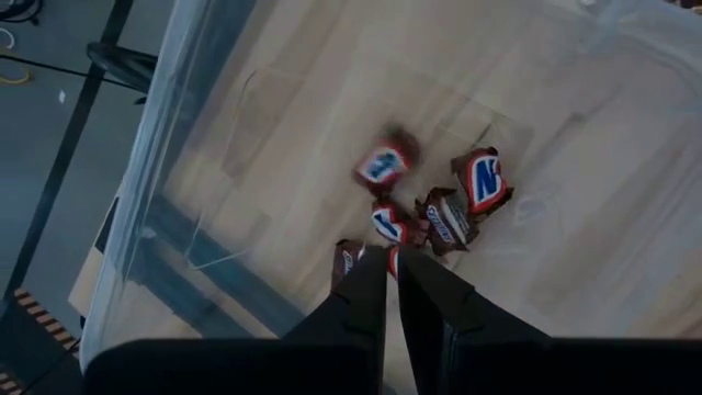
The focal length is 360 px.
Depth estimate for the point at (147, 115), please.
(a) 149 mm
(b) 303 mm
b
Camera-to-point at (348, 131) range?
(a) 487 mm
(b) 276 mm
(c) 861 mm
b
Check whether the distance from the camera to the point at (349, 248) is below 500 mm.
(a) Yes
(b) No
a
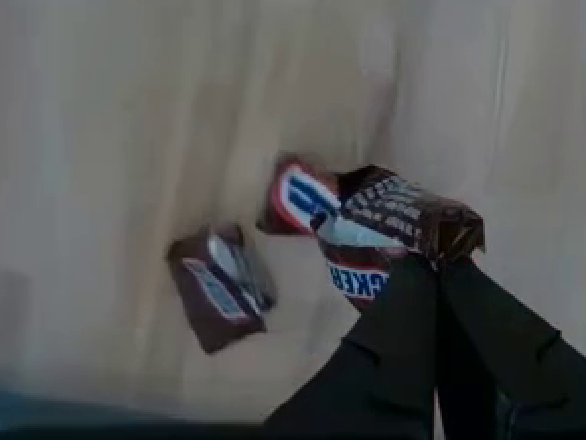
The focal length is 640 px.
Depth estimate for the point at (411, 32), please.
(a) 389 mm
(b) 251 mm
b
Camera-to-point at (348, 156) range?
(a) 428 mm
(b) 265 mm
b
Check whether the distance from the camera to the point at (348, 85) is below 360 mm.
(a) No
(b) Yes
b
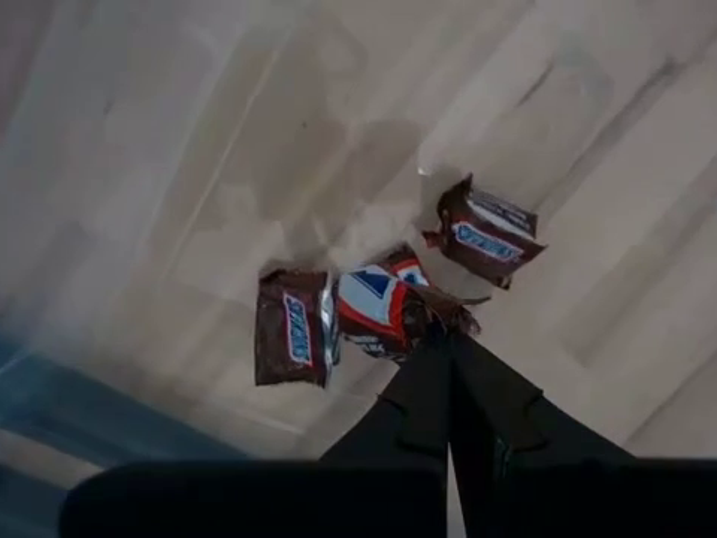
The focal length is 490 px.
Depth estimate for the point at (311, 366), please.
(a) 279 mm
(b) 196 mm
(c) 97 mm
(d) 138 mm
b
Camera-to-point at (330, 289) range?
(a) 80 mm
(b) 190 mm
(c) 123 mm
b
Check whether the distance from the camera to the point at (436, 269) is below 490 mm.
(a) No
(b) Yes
b
